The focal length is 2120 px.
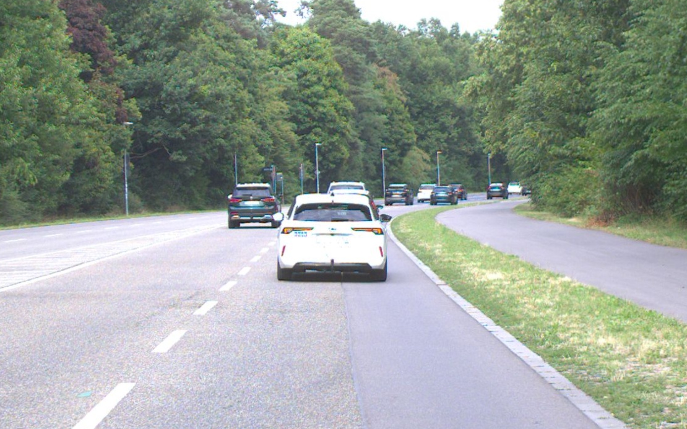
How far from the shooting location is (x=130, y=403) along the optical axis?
48.4 ft

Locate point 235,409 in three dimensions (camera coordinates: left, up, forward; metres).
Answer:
(0.73, -1.31, 14.37)

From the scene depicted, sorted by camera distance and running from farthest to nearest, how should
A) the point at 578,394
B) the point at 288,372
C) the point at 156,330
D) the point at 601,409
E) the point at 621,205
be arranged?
the point at 621,205 → the point at 156,330 → the point at 288,372 → the point at 578,394 → the point at 601,409

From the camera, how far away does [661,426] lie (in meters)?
13.7

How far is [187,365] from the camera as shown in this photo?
17.7 m

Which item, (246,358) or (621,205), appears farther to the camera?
(621,205)

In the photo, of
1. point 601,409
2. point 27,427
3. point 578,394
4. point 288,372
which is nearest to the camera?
point 27,427

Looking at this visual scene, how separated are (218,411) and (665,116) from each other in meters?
42.5

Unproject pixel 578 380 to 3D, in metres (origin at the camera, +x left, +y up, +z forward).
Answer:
(-1.89, -1.33, 17.07)

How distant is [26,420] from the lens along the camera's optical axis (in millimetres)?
13720

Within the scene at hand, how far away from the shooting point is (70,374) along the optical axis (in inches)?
664

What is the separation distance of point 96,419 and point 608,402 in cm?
385

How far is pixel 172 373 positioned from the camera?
55.7 feet

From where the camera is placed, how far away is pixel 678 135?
50.1 metres

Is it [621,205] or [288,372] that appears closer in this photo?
[288,372]

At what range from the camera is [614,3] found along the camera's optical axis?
78.3 metres

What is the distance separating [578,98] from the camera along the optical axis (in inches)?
3127

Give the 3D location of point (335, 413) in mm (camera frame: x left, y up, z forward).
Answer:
(51, -1330, 14302)

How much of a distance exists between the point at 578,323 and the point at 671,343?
368 cm

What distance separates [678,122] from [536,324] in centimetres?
3316

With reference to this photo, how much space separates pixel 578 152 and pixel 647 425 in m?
63.8

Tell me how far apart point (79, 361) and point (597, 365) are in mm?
4437
